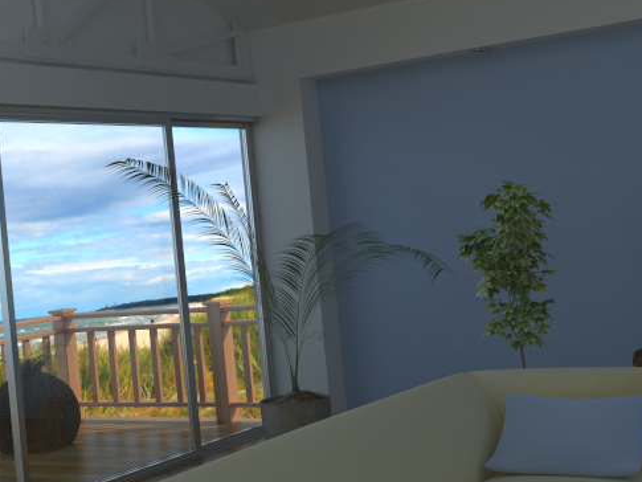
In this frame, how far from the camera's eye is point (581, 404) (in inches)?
162

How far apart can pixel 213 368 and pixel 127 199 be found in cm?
125

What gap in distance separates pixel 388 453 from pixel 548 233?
10.8ft

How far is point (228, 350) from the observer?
722 cm

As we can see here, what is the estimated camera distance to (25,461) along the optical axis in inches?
224

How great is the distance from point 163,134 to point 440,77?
1692mm

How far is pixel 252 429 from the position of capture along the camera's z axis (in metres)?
7.35

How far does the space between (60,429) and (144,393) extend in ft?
2.18

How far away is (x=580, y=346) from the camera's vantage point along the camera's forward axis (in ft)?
22.0

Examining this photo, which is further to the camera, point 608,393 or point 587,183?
point 587,183

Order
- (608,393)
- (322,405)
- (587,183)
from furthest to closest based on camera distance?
(587,183), (322,405), (608,393)

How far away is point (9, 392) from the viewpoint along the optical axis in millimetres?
5636

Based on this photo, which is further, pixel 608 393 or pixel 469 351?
pixel 469 351

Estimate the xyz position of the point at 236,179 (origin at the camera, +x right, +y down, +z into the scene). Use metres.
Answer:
(-0.54, -0.39, 7.42)

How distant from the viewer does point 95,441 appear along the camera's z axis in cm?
611

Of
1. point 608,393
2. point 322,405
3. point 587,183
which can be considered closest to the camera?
point 608,393

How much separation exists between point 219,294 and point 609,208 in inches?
93.4

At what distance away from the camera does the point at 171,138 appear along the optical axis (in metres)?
6.77

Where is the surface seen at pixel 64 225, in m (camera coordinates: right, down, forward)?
(-1.32, -0.08, 6.02)

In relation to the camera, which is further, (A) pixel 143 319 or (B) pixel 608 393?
(A) pixel 143 319

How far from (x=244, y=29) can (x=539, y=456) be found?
422 centimetres

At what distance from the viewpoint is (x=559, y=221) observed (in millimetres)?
6711

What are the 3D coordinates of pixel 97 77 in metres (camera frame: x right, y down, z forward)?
(-1.19, -0.87, 6.21)
